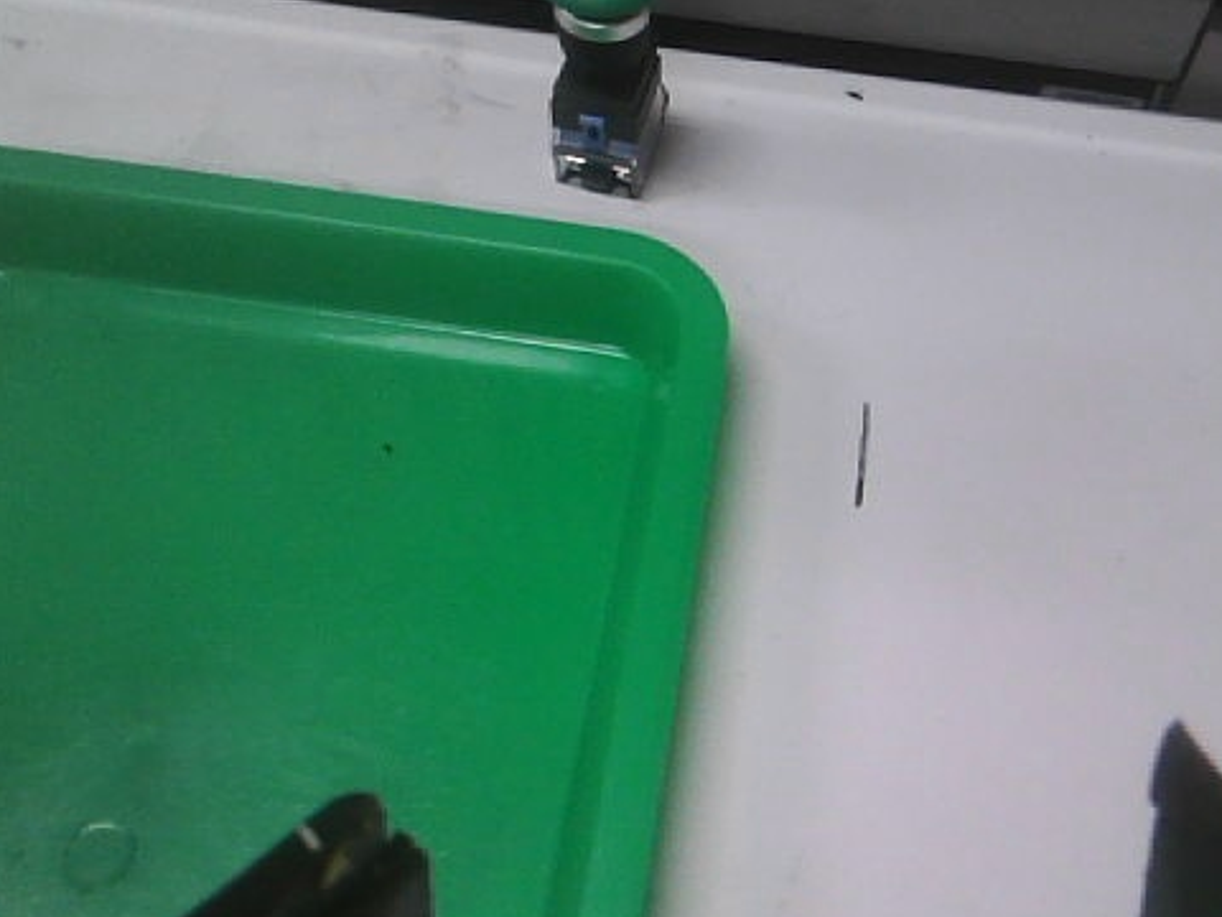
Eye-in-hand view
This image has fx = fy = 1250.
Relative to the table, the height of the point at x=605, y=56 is 52 millimeters.
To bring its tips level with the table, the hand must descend 195 millimeters.
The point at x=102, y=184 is 31 millimeters above the table.
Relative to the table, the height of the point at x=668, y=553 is 27 millimeters.
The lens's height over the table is 311 millimeters.
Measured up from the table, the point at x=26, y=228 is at 17 millimeters.
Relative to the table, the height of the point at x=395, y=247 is 26 millimeters.
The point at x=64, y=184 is 31 millimeters above the table.
